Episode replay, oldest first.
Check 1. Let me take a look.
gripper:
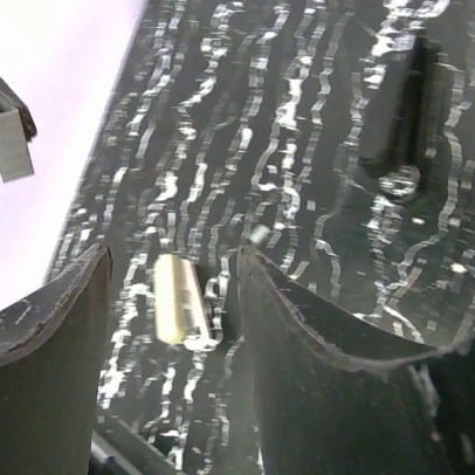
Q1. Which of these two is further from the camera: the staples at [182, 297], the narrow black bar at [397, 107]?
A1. the staples

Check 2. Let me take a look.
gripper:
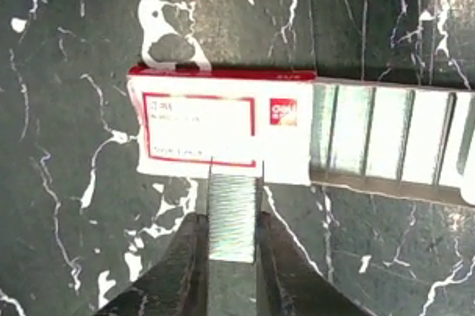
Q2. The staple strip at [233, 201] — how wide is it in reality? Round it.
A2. about 0.01m

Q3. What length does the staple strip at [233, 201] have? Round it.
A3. about 0.02m

